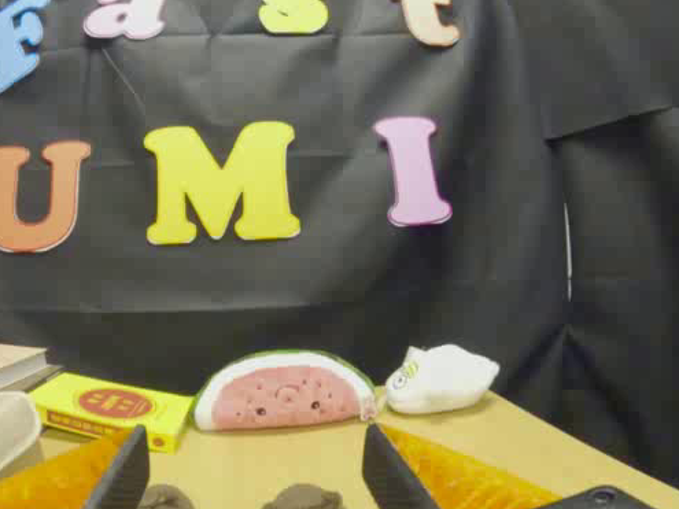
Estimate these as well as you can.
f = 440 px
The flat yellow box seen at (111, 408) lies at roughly 22.9 inches from the camera.
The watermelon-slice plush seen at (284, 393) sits 25.7 inches from the camera.
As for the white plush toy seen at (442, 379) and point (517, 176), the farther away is point (517, 176).
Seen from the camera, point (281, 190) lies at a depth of 39.4 inches.
